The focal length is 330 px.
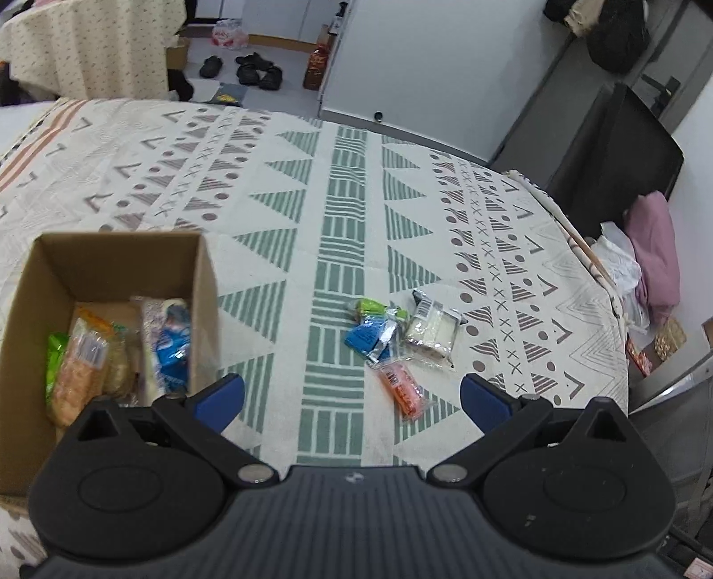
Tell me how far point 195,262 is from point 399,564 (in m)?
0.233

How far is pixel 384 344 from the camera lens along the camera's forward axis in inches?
11.44

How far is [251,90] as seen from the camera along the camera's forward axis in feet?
4.589

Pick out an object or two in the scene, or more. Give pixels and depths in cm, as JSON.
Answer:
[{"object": "patterned bedspread", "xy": [312, 213], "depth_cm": 39.5}, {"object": "blue packet", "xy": [366, 336], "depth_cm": 29.0}, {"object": "orange packet", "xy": [402, 390], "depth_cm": 27.5}, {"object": "cardboard box", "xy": [202, 285], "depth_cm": 19.6}]

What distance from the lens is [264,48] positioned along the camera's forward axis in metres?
1.822

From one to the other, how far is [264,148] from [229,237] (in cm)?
19.5

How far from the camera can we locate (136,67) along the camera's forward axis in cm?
52.9

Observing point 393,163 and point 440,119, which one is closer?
point 393,163

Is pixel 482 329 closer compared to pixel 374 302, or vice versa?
pixel 374 302

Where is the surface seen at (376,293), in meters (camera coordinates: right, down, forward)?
(0.024, -0.004, 0.350)

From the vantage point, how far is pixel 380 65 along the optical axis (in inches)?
46.05

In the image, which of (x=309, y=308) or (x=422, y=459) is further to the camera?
(x=309, y=308)

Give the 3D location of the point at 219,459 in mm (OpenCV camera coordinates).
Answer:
(-30, 36, 63)

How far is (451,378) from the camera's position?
315 mm

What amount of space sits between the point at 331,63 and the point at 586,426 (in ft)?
5.417

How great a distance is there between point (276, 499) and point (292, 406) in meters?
0.214

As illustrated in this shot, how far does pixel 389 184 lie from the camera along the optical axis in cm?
47.2

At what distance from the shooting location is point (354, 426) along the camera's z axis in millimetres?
261
